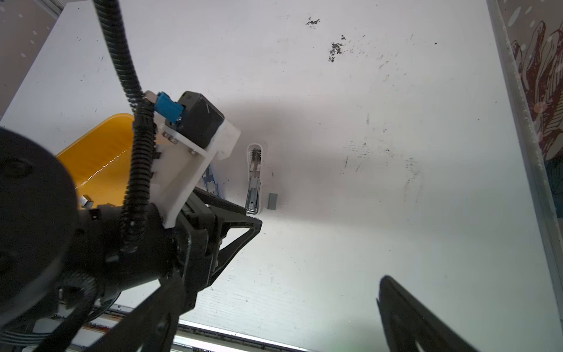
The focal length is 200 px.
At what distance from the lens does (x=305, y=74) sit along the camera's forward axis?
39.8 cm

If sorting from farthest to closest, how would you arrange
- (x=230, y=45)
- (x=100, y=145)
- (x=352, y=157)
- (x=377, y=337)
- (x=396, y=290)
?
(x=230, y=45) → (x=100, y=145) → (x=352, y=157) → (x=377, y=337) → (x=396, y=290)

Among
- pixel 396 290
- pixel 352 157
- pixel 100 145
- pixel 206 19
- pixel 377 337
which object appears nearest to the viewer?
pixel 396 290

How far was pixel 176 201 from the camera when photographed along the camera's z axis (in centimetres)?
14.5

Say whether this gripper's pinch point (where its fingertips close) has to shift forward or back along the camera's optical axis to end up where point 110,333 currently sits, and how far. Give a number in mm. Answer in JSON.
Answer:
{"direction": "back", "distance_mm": 33}

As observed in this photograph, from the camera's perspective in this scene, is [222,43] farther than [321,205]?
Yes

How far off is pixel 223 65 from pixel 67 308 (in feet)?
1.45

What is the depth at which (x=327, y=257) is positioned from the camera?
0.30 meters

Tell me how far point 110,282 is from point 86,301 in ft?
0.04

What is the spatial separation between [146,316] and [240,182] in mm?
285

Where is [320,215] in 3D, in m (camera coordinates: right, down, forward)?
(0.063, 0.064, 0.315)

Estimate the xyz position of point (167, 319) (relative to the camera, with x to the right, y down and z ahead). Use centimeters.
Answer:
(-4.7, 5.7, 8.2)

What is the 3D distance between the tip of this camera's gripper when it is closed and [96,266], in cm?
11.0

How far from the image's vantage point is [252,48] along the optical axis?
1.445ft

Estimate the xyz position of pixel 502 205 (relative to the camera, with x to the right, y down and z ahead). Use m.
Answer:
(0.316, 0.043, 0.281)

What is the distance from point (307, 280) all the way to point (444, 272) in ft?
0.61

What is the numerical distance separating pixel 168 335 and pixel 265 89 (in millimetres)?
391

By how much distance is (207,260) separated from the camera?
0.487 feet

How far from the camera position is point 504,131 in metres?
0.31

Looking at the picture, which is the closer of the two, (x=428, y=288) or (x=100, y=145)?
(x=428, y=288)

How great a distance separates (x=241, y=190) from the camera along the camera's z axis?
347mm

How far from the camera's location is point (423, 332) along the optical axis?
6.5 cm

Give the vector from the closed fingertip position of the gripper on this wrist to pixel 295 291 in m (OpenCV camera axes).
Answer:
(0.023, 0.112, 0.195)

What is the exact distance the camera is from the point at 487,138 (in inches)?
12.18

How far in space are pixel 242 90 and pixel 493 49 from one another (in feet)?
1.52

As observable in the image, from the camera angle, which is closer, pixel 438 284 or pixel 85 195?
pixel 438 284

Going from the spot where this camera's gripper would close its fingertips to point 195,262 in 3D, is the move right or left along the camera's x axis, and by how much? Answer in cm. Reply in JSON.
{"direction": "left", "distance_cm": 5.8}
